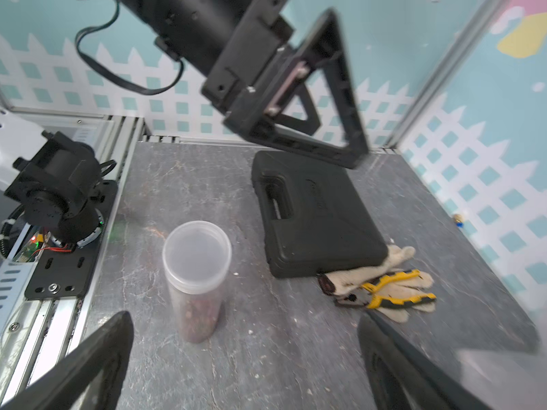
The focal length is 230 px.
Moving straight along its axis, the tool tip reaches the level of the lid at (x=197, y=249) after 88 mm.
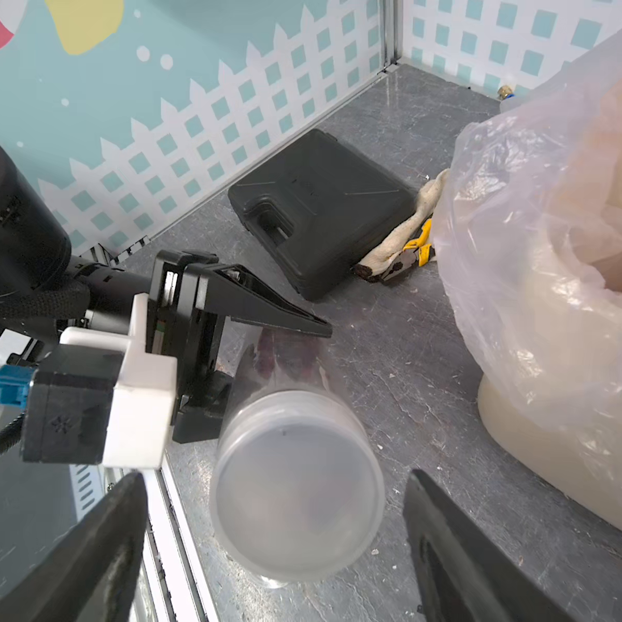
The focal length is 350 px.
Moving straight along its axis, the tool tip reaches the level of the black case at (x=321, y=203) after 432 mm.
